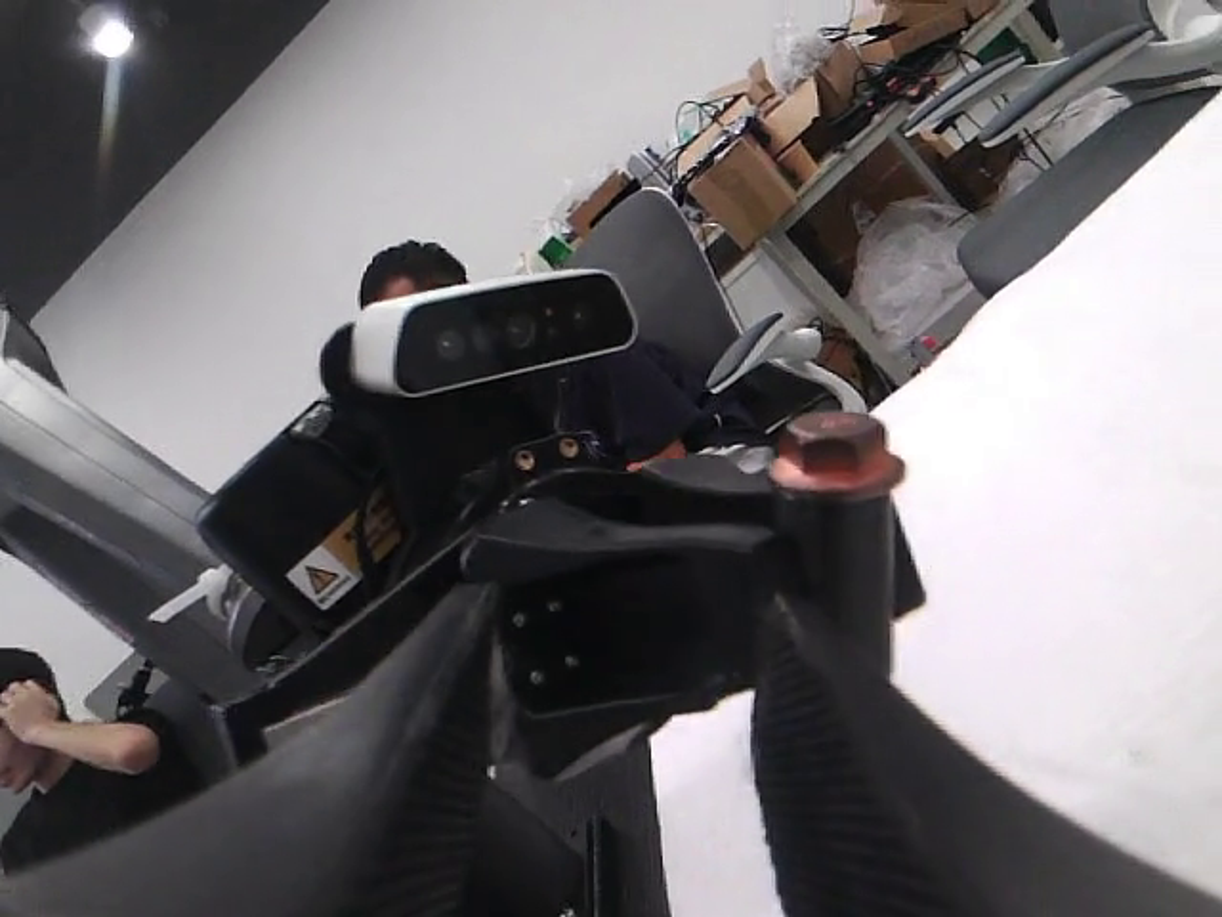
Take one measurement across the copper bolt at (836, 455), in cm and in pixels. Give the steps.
Physical size: about 1.6 cm
Edge pixels: (779, 455), (894, 455)
Size in pixels = 894 - 779 = 115 px
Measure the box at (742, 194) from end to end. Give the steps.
Physical size: about 17.1 cm
Edge pixels: (714, 221), (776, 163)
Size in pixels = sqrt((776 - 714)^2 + (221 - 163)^2) = 85 px
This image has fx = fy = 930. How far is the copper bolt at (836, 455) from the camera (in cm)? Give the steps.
Depth = focal length * physical size / size in pixels = 930 * 1.6 / 115 = 12.9 cm
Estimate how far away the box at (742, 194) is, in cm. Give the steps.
Depth = focal length * physical size / size in pixels = 930 * 17.1 / 85 = 187.1 cm
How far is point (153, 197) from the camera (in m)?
3.564
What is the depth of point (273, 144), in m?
3.546
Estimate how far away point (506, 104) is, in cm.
351.0
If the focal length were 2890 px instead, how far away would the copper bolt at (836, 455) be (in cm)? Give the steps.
Depth = focal length * physical size / size in pixels = 2890 * 1.6 / 115 = 40.2 cm
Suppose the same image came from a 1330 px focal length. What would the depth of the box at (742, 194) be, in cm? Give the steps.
Depth = focal length * physical size / size in pixels = 1330 * 17.1 / 85 = 267.6 cm
